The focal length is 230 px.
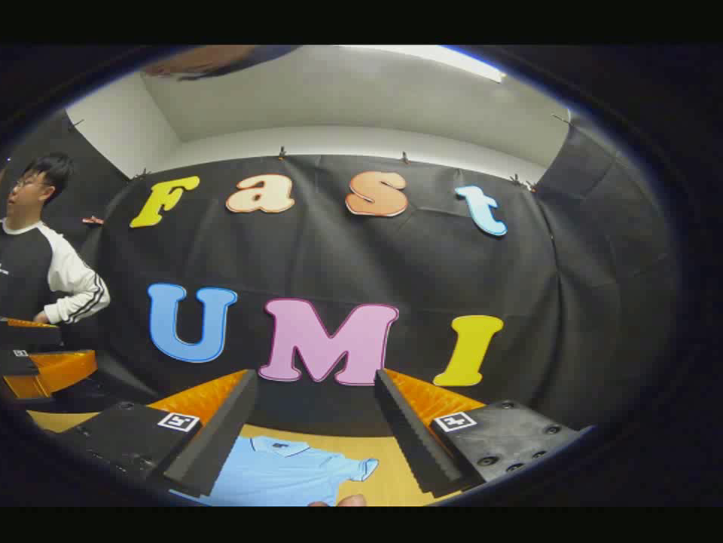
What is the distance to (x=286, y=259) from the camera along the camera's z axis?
0.568 metres

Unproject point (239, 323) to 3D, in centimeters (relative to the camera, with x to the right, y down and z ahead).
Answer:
(-31.2, 15.0, 51.4)

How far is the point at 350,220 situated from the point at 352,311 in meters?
0.273

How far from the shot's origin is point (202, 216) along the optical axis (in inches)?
22.34

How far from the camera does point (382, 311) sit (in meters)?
0.562

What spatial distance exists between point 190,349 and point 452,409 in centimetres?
68.8

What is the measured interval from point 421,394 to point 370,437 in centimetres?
67.3

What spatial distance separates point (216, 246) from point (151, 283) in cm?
29.6

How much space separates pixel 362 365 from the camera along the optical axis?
531 millimetres

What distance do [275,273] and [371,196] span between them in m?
0.368

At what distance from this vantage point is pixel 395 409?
0.096 meters

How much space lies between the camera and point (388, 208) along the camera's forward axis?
62.8cm

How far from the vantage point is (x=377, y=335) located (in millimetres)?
547

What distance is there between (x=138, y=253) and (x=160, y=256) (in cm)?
9.6

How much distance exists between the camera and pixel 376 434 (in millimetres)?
534

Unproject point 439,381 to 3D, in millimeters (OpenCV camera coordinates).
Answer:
(245, 343, 553)

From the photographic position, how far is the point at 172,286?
20.01 inches

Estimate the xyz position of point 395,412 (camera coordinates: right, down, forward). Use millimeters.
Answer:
(22, 81, 96)
